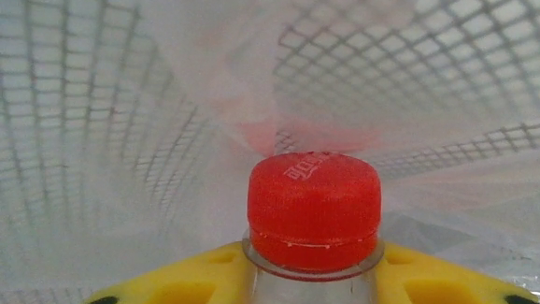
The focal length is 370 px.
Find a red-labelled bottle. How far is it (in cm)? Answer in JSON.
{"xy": [312, 243], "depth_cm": 7.1}
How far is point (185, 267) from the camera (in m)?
0.074
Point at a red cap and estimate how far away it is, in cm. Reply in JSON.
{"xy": [314, 201], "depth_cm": 7.1}
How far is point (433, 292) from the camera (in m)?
0.070
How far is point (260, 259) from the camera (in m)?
0.077
